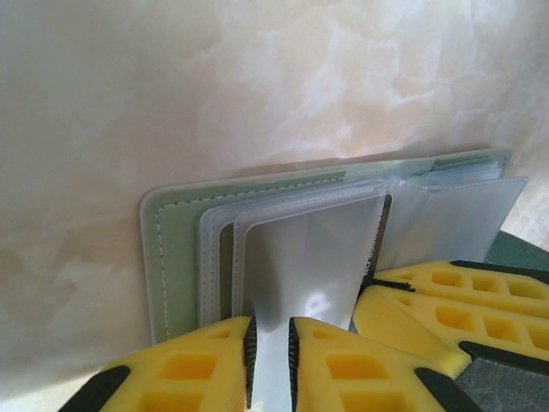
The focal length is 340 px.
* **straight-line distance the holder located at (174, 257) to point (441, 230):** 9.9 cm
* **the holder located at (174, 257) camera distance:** 8.2 cm
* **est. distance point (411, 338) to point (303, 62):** 8.2 cm
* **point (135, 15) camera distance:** 5.7 cm
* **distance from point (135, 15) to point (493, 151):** 15.6 cm
